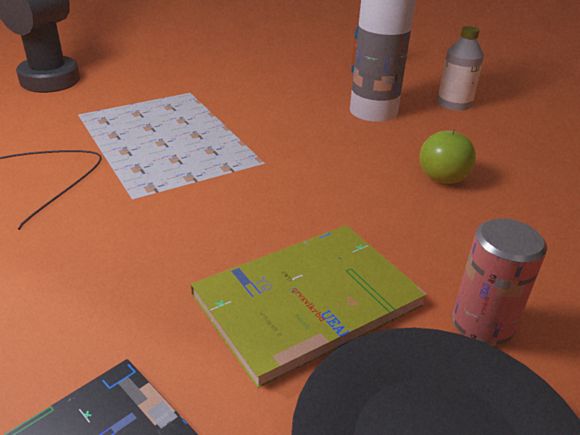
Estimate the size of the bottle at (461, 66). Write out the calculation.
Actual span ≈ 14.8 cm
Endpoints: (452, 109), (471, 27)
Span in the image = √((471 - 452)² + (109 - 27)²) = 84 px
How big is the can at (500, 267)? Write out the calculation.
Actual span ≈ 12.9 cm
Endpoints: (474, 338), (518, 221)
Span in the image = √((518 - 474)² + (338 - 221)²) = 125 px
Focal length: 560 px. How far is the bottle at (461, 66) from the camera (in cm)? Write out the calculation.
Depth = focal length · actual span / span in the image = 560 · 14.8 / 84 = 98.7 cm
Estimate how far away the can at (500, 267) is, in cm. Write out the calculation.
Depth = focal length · actual span / span in the image = 560 · 12.9 / 125 = 57.8 cm
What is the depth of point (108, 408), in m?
0.50
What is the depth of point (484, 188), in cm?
83.6
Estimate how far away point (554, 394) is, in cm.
52.0
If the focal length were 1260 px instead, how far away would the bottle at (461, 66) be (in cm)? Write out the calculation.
Depth = focal length · actual span / span in the image = 1260 · 14.8 / 84 = 222.0 cm
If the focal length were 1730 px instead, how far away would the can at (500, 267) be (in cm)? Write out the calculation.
Depth = focal length · actual span / span in the image = 1730 · 12.9 / 125 = 178.5 cm
